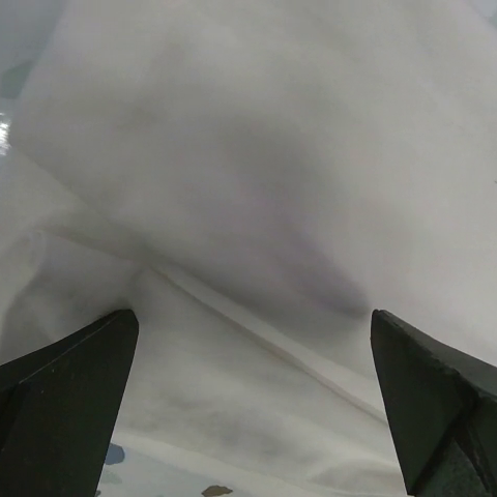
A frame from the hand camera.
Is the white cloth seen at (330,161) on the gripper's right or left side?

Right, I think.

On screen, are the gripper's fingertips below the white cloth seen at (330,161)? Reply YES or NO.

YES.

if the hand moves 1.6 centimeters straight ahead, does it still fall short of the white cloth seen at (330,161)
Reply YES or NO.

YES.

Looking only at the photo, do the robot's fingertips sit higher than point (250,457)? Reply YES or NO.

YES.

